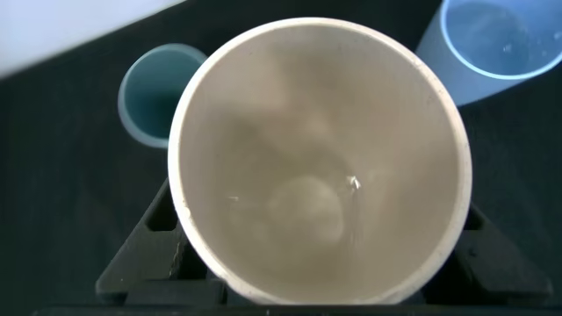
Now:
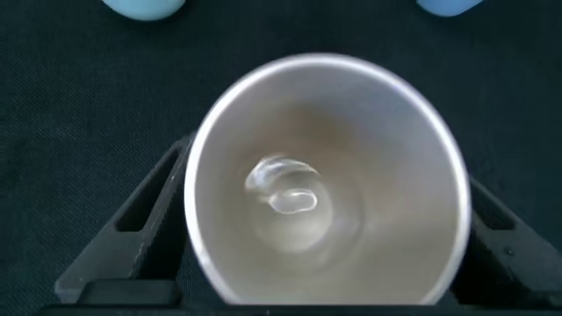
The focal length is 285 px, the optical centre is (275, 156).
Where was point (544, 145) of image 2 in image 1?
[526, 216]
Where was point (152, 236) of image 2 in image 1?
on the gripper
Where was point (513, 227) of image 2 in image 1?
on the gripper
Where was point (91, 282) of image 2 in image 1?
on the gripper
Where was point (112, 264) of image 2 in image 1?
on the gripper
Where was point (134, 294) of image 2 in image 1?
on the gripper
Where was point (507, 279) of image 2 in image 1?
on the gripper
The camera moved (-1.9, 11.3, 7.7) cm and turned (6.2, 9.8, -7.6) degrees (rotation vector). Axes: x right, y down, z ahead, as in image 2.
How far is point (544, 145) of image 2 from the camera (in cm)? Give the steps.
Match in image 1: (526, 216)
Lens distortion: small
With the camera's turn undone = (526, 216) rotated by (-6.2, -9.8, 7.6) degrees = (446, 267)
Parallax in y = 267 - 145 = 122 px
Pixels from centre = 267 - 156 = 111 px
Depth = (focal length * move down - pixels from centre * move ahead) / parallax = (285 * 11.3 - 111 * 7.7) / 122 = (3220.5 - 854.7) / 122 = 2365.8 / 122 = 19.4 cm
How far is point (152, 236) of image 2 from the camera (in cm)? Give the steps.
Match in image 1: it moves with the camera, so can't triangulate
Depth ≈ 7.7 cm
